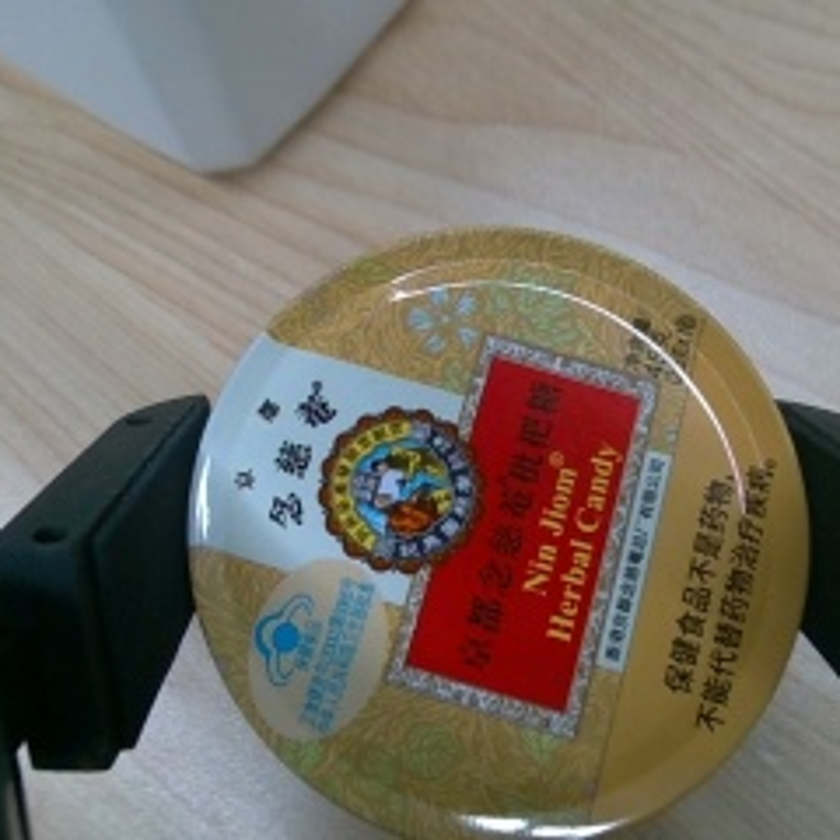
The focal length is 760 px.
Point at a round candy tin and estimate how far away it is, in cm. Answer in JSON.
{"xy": [502, 554], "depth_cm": 8.2}
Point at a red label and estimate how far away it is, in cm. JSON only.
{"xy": [509, 600], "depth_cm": 8.1}
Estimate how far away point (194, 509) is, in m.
0.084
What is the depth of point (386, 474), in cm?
8.3
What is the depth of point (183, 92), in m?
0.122
